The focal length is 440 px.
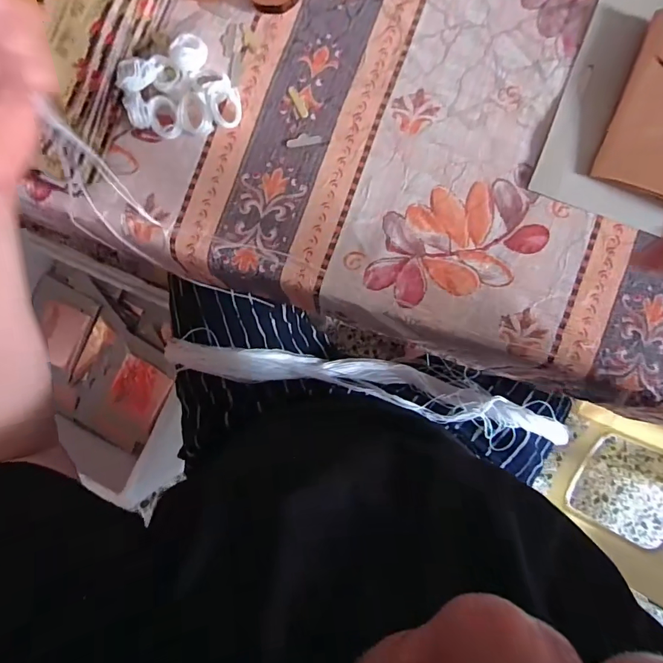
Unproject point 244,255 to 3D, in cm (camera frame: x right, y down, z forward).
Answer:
(-7.0, -6.1, 35.2)

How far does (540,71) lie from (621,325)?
21.0 centimetres

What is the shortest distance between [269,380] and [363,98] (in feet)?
1.00

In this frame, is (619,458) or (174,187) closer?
(174,187)

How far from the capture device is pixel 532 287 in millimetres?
343

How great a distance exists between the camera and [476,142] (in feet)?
1.15

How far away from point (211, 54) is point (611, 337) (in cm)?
39.1

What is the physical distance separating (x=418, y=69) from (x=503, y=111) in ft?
0.25

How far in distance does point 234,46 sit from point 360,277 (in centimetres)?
21.7

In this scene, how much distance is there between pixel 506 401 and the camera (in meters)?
0.51

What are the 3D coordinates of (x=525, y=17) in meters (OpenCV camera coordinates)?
(0.155, -0.251, 0.350)

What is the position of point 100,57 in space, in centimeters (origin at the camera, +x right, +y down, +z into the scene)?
(-17.2, -20.4, 32.6)

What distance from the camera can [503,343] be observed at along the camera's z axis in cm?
33.9

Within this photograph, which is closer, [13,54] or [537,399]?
[13,54]

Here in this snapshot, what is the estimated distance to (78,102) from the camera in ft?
1.05

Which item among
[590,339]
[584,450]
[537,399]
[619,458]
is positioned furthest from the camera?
[619,458]

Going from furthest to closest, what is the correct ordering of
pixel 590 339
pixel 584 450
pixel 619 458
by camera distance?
pixel 619 458, pixel 584 450, pixel 590 339

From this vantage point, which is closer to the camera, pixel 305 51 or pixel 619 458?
pixel 305 51

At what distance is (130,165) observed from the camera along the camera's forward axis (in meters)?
0.36

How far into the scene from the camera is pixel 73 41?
32.1cm

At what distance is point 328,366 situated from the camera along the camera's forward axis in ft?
1.75

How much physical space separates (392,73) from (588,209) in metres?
0.19

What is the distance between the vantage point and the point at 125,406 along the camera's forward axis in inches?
36.33
